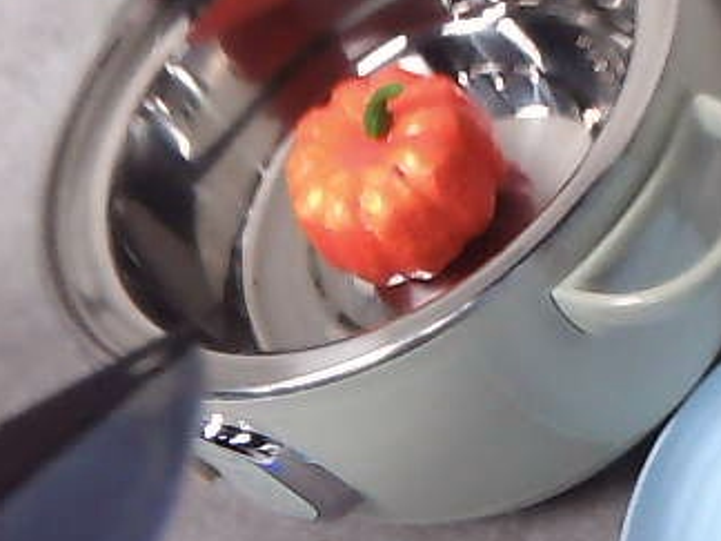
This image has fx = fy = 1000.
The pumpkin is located 0.211 m from the end effector's fingertips.
